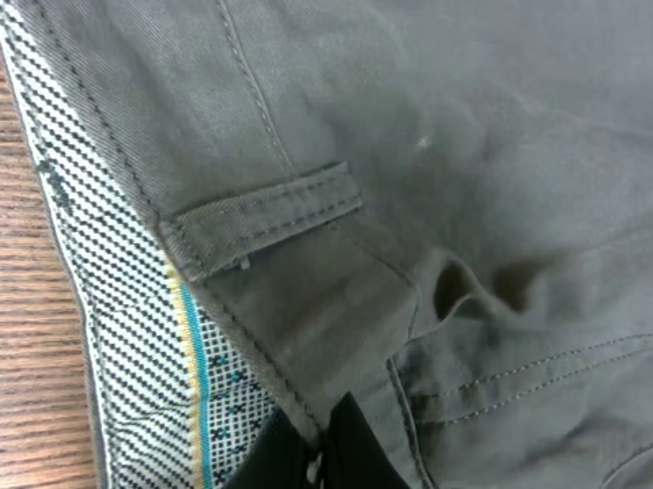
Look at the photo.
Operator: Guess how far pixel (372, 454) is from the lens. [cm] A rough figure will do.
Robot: 6 cm
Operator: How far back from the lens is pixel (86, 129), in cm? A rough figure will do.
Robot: 9 cm
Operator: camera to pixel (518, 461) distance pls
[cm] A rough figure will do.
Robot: 14 cm
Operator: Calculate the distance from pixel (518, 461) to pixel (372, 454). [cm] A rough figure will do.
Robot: 10 cm
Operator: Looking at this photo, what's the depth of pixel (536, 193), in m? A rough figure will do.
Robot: 0.13 m
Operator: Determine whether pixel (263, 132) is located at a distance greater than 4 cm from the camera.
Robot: Yes
